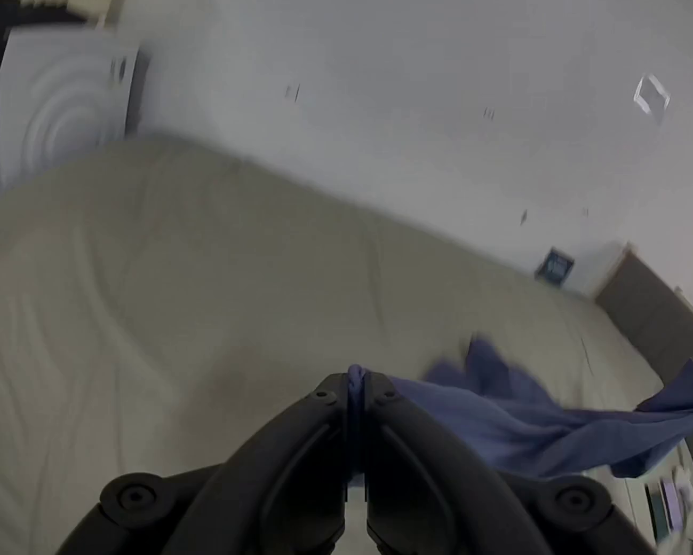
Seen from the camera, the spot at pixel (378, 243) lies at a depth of 791 mm.
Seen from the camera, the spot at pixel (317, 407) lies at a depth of 89 mm.
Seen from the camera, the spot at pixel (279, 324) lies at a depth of 444 mm.
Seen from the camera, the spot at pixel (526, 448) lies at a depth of 383 mm.
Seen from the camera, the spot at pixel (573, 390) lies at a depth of 554 mm.
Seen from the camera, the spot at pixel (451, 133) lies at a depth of 914 mm.
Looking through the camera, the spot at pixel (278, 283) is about 513 mm away.
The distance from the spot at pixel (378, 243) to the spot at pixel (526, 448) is 586 mm.
